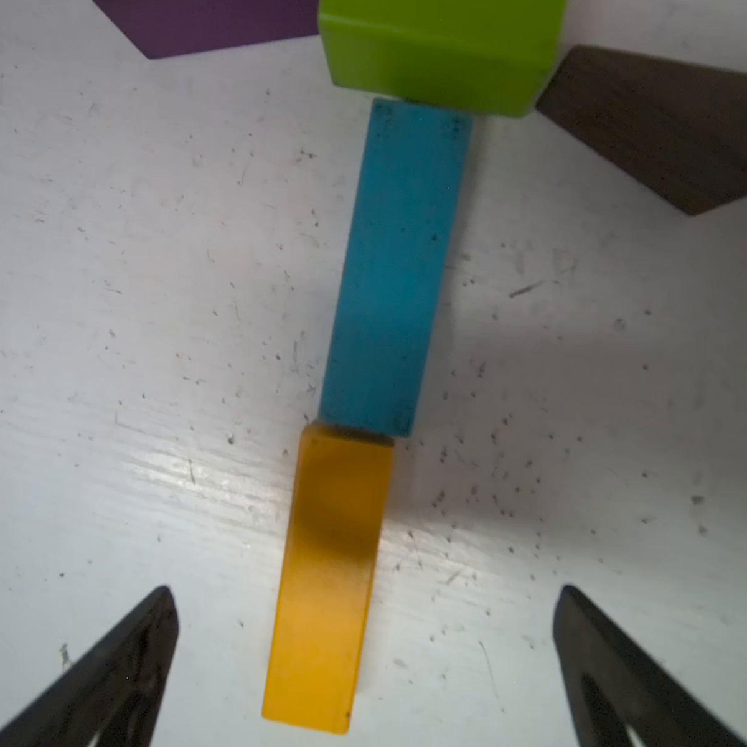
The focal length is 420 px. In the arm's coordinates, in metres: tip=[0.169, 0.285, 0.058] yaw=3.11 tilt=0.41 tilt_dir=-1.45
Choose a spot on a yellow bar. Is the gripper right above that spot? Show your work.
Yellow bar: pixel (330, 582)
Spot straight below the gripper: (377, 538)
Offset right in the image ≈ -0.015 m
Offset up in the image ≈ -0.013 m
Image right, in the arm's axes = (cos(yaw), sin(yaw)) = (cos(3.11), sin(3.11)) = (-1.000, 0.032)
Image up, in the arm's axes = (-sin(yaw), cos(yaw)) = (-0.032, -1.000)
Move = offset right · image right + offset up · image up = -0.015 · (-1.000, 0.032) + (-0.013) · (-0.032, -1.000) = (0.015, 0.013) m
Goal = tip + move = (0.169, 0.285) + (0.015, 0.013) = (0.184, 0.298) m
Length of the move = √(0.015² + 0.013²) = 0.01985 m
Lined up (within 0.02 m)? 0.01985 < 0.02, so yes
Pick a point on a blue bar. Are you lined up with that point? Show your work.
Blue bar: pixel (398, 266)
Spot straight below the gripper: (377, 538)
Offset right in the image ≈ 0.005 m
Offset up in the image ≈ 0.077 m
Image right, in the arm's axes = (cos(yaw), sin(yaw)) = (cos(3.11), sin(3.11)) = (-1.000, 0.032)
Image up, in the arm's axes = (-sin(yaw), cos(yaw)) = (-0.032, -1.000)
Move = offset right · image right + offset up · image up = 0.005 · (-1.000, 0.032) + 0.077 · (-0.032, -1.000) = (-0.007, -0.077) m
Goal = tip + move = (0.169, 0.285) + (-0.007, -0.077) = (0.162, 0.208) m
Length of the move = √((-0.007)² + (-0.077)²) = 0.077 m
Lined up (within 0.02 m)? 0.077 ≥ 0.02, so no
